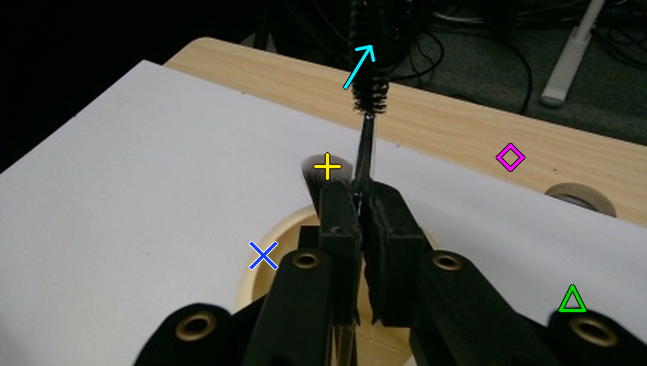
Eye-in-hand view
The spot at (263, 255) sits 159 mm from the camera.
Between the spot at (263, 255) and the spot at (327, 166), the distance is 56 mm.
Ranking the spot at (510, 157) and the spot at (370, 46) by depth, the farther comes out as the spot at (510, 157).
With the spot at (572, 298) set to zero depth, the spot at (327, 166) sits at -70 mm.
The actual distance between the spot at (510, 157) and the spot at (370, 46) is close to 268 mm.
